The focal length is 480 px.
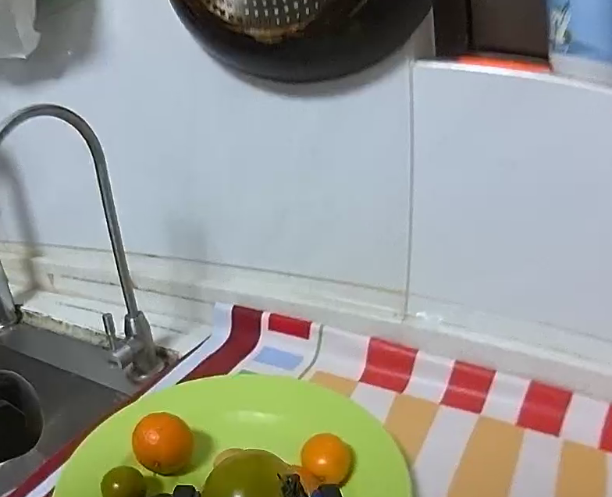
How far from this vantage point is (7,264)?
0.628 meters

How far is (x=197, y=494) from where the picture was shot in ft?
0.346

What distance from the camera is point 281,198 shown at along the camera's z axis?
41.3 centimetres

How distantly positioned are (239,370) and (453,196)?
22.8cm

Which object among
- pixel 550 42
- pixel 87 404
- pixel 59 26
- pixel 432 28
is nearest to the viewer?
pixel 550 42

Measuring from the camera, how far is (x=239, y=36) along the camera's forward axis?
33.3cm

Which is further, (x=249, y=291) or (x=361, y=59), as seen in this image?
(x=249, y=291)

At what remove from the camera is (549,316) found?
33.8 cm

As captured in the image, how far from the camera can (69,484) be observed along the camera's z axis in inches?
9.77

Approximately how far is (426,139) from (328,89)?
0.271 ft

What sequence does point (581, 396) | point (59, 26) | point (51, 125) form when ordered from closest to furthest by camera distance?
1. point (581, 396)
2. point (59, 26)
3. point (51, 125)

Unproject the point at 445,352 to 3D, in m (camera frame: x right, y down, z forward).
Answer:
(0.113, 0.079, 0.370)

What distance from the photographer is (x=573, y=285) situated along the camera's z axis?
1.057 ft

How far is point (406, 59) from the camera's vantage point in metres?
0.326

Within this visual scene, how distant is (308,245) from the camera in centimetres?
41.8

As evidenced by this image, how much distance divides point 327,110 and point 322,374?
0.214 m

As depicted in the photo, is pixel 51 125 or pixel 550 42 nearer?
pixel 550 42

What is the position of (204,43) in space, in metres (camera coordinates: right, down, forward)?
(-0.077, -0.174, 0.367)

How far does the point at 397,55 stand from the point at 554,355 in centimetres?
25.1

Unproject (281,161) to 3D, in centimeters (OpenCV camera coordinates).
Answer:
(-1.9, -7.3, 40.0)

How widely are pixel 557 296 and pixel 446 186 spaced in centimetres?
11.7

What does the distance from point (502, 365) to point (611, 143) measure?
0.626 ft

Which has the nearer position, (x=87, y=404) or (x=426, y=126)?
(x=426, y=126)
